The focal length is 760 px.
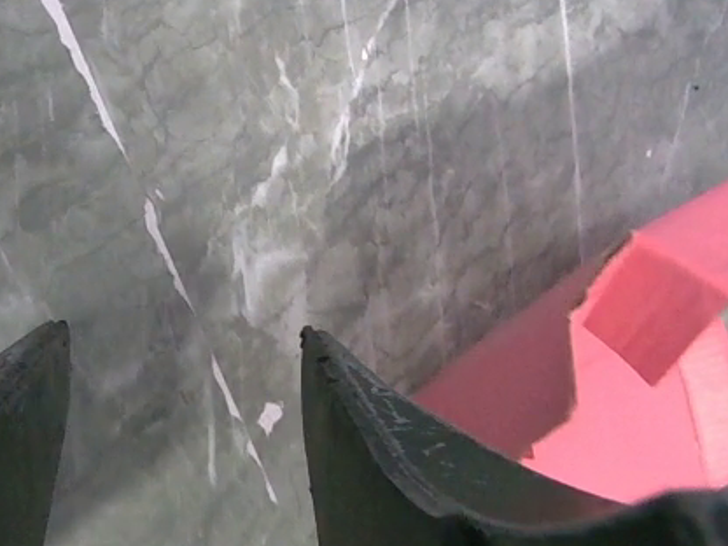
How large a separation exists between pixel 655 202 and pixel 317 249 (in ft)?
0.56

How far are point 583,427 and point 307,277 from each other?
0.418ft

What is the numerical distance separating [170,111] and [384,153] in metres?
0.07

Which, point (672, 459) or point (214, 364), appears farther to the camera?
point (672, 459)

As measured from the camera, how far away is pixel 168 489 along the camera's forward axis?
0.17m

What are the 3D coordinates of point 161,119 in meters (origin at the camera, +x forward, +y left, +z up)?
(0.175, 0.048, 0.037)

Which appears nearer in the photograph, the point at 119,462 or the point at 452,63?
the point at 119,462

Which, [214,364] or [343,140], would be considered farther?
[343,140]

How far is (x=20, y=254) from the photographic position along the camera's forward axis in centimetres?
15.0

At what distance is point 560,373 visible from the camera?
0.16 m

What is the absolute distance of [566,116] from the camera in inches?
11.21

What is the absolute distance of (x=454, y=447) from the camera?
0.09 meters

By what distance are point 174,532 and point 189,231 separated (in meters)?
0.07

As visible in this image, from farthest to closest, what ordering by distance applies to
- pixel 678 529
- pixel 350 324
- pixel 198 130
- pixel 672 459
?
pixel 672 459 → pixel 350 324 → pixel 198 130 → pixel 678 529

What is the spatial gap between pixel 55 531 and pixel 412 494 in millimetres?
111

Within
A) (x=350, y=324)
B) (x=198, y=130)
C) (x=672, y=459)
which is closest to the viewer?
(x=198, y=130)

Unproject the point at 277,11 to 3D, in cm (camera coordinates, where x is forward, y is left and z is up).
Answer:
(20.0, 2.3, 7.0)

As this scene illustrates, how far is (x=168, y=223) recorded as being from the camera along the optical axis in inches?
6.89

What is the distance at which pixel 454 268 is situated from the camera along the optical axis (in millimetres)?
242

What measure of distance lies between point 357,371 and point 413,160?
0.12m

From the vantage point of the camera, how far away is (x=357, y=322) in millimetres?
214

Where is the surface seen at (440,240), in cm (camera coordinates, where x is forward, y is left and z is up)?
(23.8, -2.2, 1.0)

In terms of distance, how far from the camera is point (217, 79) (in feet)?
0.61
